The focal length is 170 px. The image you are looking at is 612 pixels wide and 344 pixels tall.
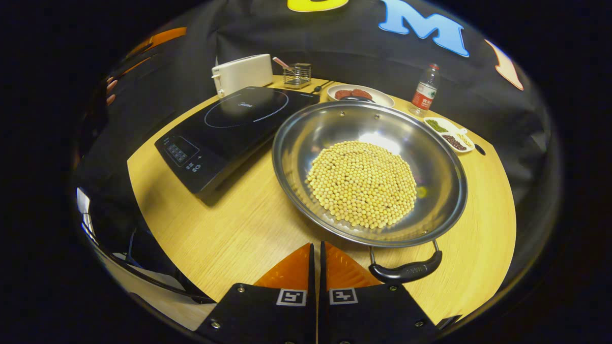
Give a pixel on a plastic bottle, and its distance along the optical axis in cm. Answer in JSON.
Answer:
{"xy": [425, 92], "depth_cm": 33.0}

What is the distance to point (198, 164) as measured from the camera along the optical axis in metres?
0.197

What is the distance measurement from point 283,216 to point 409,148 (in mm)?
250

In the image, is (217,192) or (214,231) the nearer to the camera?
(214,231)

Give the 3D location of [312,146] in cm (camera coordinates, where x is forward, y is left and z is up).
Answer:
(25.6, -1.0, 4.6)

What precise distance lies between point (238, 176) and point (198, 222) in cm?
10.5

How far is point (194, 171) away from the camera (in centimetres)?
18.9

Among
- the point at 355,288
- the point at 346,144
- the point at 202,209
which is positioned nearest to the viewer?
the point at 355,288

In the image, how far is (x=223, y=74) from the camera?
36.6 cm

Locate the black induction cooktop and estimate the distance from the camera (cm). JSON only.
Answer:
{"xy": [232, 131], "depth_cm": 24.7}

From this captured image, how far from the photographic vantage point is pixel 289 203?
0.214 metres

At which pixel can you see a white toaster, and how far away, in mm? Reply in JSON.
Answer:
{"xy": [241, 73], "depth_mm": 406}

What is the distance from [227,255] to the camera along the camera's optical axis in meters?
0.161

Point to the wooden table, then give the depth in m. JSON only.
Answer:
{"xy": [241, 230], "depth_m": 0.185}

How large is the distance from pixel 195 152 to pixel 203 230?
0.135 m

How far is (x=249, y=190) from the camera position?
22.7 cm

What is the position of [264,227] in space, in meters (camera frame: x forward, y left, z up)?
(0.190, 0.053, -0.079)

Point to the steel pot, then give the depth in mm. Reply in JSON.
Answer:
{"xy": [369, 169], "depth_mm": 241}

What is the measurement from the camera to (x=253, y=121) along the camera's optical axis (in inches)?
10.54

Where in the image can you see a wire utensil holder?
(297, 75)

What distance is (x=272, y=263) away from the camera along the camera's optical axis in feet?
0.522

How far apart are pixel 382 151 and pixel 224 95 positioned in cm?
49.6

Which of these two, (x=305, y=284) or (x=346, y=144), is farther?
(x=346, y=144)
